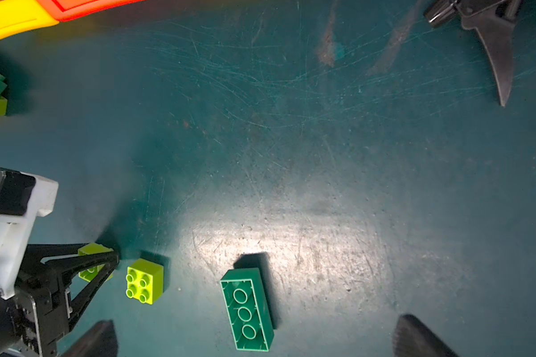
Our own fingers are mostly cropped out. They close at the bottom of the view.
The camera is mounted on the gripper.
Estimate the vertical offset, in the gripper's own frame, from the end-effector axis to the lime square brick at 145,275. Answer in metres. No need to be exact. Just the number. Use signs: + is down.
0.14

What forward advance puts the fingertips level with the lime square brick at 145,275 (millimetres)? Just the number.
163

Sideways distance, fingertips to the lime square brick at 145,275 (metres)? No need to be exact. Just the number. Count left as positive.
0.10

